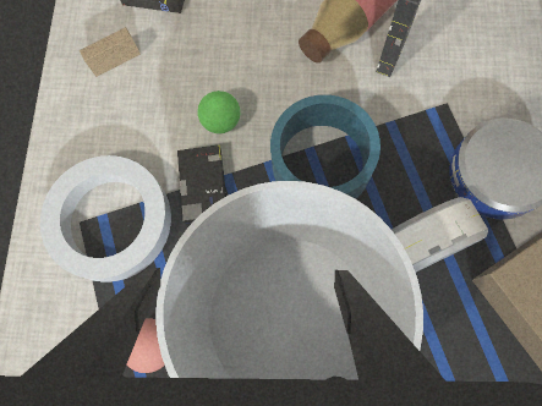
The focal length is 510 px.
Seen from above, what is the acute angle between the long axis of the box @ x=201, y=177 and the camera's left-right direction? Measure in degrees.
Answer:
82 degrees
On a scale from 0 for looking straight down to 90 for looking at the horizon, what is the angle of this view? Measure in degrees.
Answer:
15 degrees
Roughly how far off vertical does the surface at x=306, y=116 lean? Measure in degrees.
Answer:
0 degrees
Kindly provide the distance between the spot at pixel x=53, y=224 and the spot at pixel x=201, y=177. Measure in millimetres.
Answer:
135 millimetres
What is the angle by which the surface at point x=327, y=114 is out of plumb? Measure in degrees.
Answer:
0 degrees
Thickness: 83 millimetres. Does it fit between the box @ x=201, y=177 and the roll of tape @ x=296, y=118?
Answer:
no
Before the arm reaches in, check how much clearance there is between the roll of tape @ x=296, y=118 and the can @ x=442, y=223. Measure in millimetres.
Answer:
44 millimetres
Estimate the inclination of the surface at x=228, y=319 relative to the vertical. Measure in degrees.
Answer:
90 degrees
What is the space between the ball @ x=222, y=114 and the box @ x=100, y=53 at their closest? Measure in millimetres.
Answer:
93 millimetres
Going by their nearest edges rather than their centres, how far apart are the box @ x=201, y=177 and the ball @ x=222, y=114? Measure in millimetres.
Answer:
11 millimetres
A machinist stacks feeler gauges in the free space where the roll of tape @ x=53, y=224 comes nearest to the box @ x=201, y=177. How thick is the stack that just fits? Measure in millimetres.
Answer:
13 millimetres
